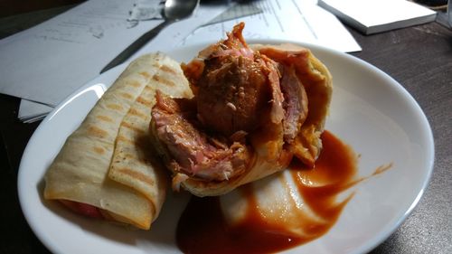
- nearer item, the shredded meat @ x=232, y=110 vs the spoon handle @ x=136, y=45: shredded meat
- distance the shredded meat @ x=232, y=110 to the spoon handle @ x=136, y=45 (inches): 9.8
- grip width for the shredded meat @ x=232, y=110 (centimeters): 7.9
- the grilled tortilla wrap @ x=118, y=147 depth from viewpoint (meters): 0.361
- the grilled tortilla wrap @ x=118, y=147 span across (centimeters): 5.7
